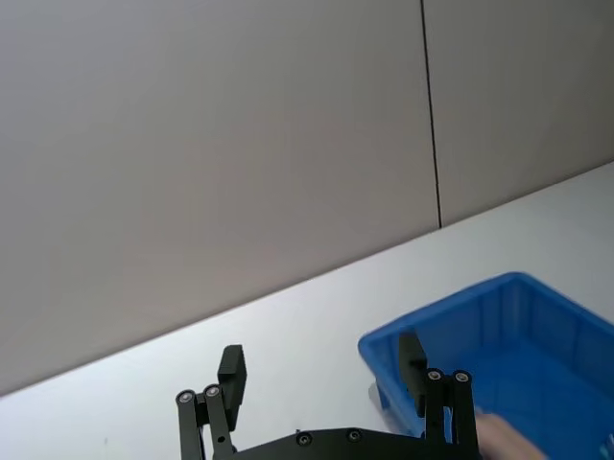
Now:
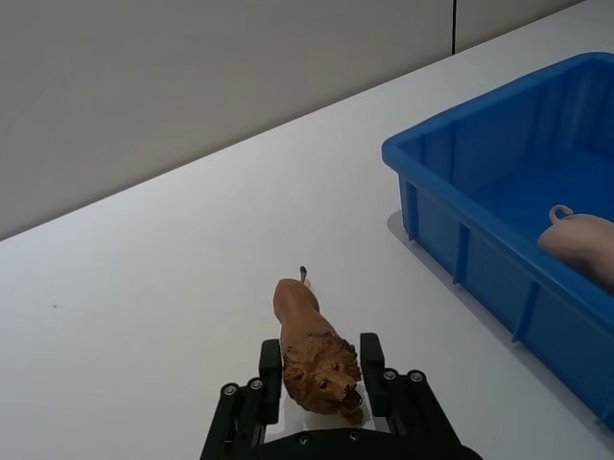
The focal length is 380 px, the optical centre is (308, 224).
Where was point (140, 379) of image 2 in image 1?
out of view
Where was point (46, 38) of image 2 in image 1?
[133, 230]
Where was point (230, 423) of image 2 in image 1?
on the gripper
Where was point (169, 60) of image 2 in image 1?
[215, 240]
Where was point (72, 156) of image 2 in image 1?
[133, 307]
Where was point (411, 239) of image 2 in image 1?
[383, 409]
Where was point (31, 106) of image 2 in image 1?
[112, 273]
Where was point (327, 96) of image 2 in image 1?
[335, 261]
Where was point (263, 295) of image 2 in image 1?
hidden
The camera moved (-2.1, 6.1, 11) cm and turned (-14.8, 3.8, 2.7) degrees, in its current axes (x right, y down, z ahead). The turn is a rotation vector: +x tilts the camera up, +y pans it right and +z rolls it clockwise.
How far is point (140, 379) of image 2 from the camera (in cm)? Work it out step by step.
Same point in image 1: out of view, so can't triangulate
Depth by eye ≈ 22.6 cm
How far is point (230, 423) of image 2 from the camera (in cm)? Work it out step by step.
Same point in image 1: it moves with the camera, so can't triangulate
Depth by eye ≈ 13.9 cm
